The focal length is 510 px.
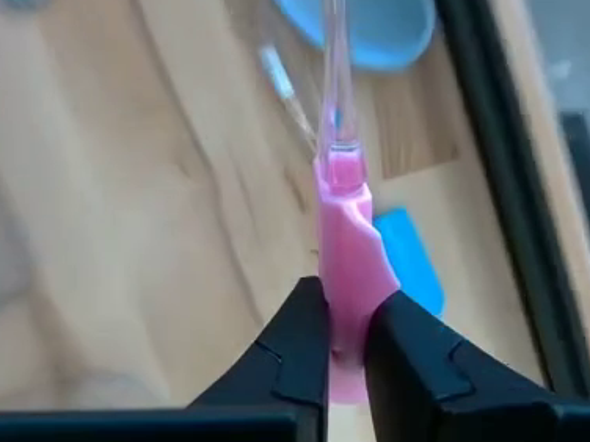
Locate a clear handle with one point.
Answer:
(333, 49)

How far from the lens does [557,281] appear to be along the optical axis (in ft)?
0.785

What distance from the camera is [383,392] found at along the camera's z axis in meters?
0.084

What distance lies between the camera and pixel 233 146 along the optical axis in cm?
24.9

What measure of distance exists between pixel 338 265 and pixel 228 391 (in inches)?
1.48

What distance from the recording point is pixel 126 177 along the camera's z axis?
9.87 inches

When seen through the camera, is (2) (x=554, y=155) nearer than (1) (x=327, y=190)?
No

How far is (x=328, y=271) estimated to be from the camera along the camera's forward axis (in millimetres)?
95

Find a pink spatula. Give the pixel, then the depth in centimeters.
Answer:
(345, 245), 9.4 centimeters

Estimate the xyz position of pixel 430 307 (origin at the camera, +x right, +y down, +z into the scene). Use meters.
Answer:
(0.067, 0.043, 0.252)

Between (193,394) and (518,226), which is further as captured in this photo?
(193,394)

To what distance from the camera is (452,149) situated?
248 mm

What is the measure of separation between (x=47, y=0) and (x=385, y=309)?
0.772 ft

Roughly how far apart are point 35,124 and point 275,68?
0.119 meters

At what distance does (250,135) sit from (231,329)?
0.097 meters

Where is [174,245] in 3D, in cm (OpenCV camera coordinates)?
(-5.9, 1.2, 25.4)

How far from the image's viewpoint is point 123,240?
0.254 meters

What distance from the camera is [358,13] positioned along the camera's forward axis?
0.227 meters

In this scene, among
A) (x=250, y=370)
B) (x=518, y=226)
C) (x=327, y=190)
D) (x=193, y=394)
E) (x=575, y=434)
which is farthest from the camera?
(x=193, y=394)
